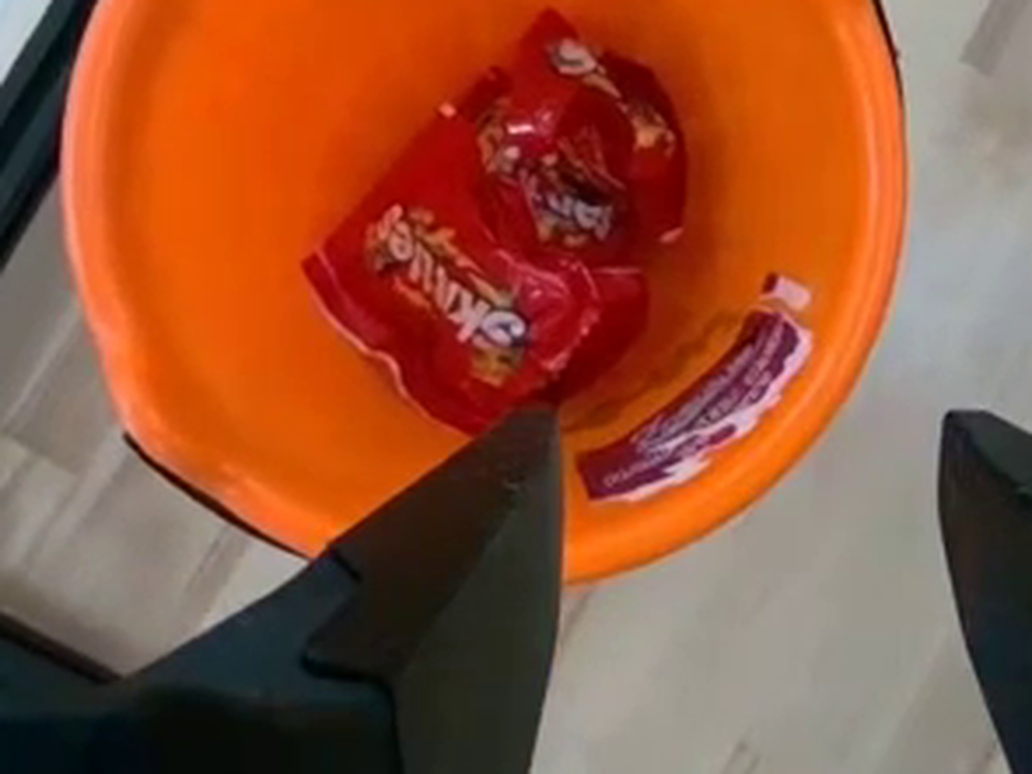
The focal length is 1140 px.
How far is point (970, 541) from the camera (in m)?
0.097
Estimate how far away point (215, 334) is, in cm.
24.1
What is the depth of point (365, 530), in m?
0.078
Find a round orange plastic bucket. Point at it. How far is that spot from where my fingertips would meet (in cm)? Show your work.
Where the fingertips would meet: at (759, 458), depth ≈ 11.0 cm
Round orange plastic bucket: at (229, 5), depth ≈ 24.1 cm
Ahead = object depth - fingertip depth = 24.1 - 11.0 = 13.1 cm
Right of the fingertips ≈ -10.1 cm
Down from the fingertips ≈ -7.3 cm
Distance = √(ahead² + right² + down²) = √(13.1² + (-10.1)² + (-7.3)²) = 18.1 cm
